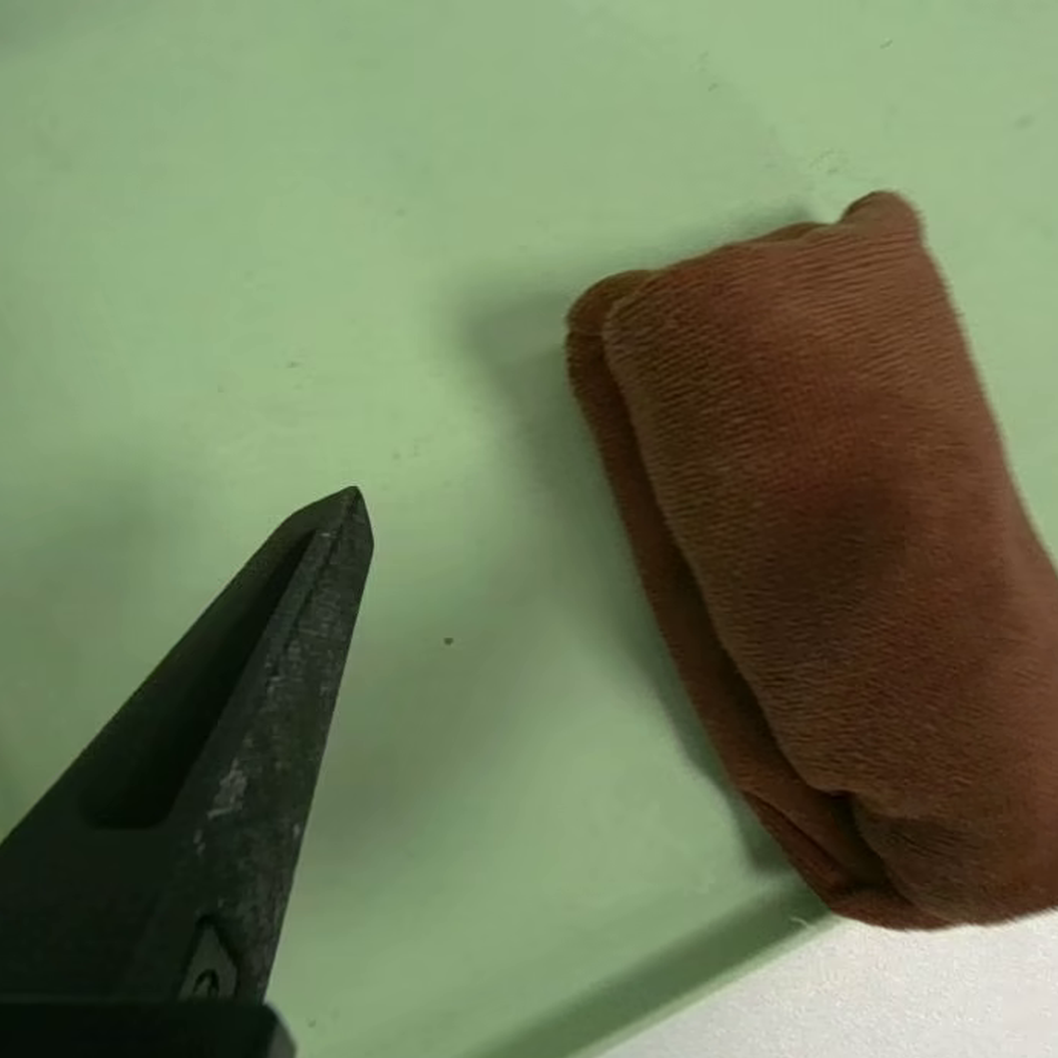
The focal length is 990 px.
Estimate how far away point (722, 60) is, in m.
0.222
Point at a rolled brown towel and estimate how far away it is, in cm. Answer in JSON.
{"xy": [857, 569], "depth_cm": 15.9}
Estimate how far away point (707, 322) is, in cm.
15.2
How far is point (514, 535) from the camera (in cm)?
20.6
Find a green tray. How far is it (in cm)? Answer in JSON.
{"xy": [137, 305], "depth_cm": 19.2}
